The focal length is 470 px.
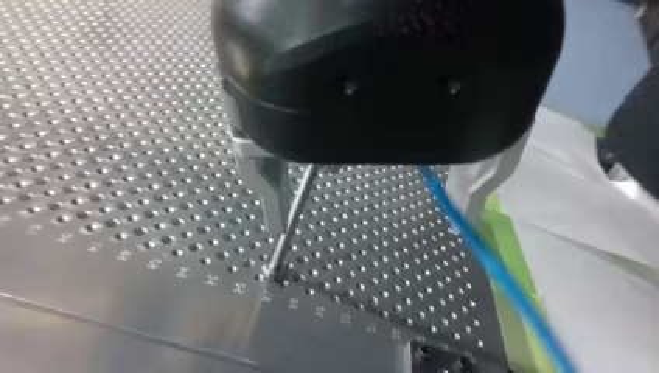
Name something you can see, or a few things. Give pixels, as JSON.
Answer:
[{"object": "upright post", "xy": [292, 223]}]

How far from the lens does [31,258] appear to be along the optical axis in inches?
11.66

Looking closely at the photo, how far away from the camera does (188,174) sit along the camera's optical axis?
0.406 m

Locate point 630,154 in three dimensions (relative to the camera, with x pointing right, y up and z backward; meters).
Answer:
(0.509, 0.080, -0.816)

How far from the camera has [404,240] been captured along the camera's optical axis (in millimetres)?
438

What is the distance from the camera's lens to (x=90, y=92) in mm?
448

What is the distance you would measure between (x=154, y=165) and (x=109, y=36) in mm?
232

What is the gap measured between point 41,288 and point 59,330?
0.107 feet

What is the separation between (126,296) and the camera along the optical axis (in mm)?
300

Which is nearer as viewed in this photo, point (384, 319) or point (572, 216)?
point (384, 319)

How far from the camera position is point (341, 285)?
36.8 cm

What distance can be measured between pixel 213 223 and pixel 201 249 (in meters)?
0.030

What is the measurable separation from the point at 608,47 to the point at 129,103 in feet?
3.554

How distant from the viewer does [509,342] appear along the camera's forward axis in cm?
38.2

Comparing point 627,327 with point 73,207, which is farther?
point 627,327

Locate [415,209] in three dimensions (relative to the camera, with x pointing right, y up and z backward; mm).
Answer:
(83, -8, -482)

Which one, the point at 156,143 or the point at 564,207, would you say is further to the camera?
the point at 564,207

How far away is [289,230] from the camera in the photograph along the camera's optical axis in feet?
1.072
